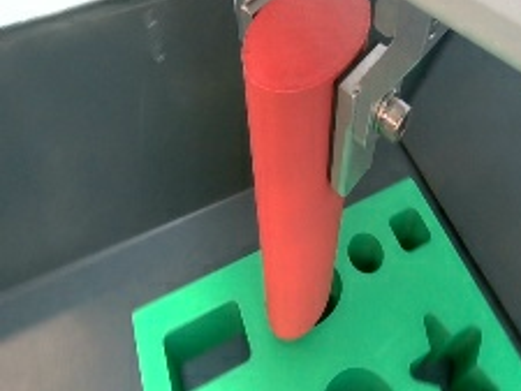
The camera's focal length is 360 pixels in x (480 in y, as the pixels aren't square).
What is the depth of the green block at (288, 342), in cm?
24.1
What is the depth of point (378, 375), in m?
0.233
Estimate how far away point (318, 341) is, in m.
0.241
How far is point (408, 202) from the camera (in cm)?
29.2
